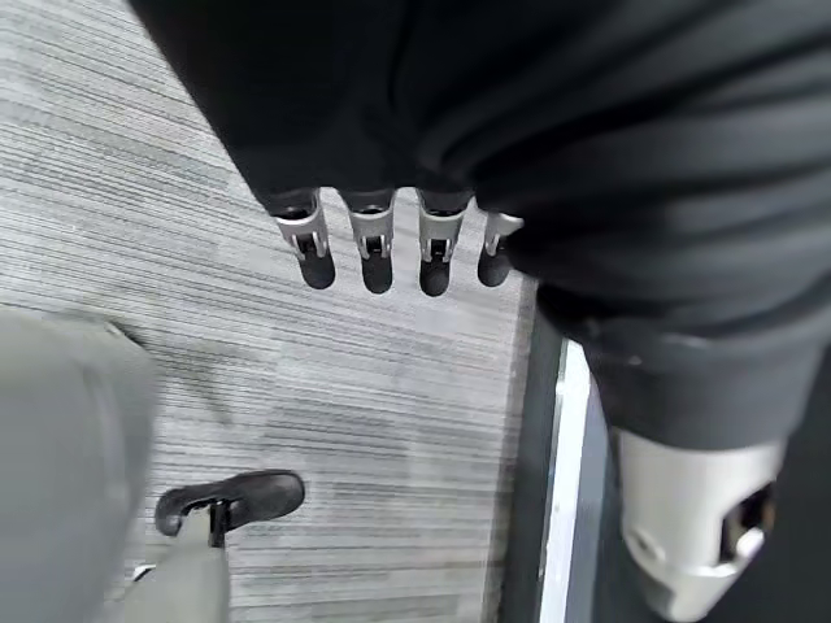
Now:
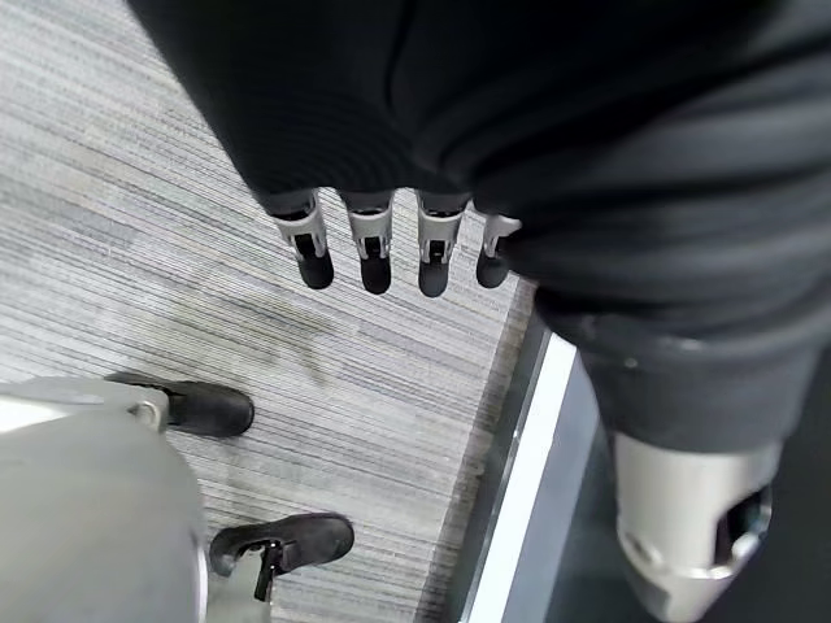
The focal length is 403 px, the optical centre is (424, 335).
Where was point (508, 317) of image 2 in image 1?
hidden
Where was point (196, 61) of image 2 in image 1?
on the gripper
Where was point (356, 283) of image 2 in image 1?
[416, 203]
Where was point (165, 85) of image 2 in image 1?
hidden
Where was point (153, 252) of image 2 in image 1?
hidden
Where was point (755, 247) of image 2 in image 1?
on the gripper
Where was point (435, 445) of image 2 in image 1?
[496, 336]
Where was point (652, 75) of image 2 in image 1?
on the gripper
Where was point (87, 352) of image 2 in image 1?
[214, 281]
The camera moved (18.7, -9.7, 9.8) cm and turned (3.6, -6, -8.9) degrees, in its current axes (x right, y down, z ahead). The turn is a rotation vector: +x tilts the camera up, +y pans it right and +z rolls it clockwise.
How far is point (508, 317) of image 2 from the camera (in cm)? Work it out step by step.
Same point in image 1: hidden, so can't triangulate
Depth by eye ~ 66.7 cm
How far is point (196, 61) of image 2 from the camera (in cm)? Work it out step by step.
Same point in image 1: it moves with the camera, so can't triangulate
Depth by eye ~ 5.5 cm
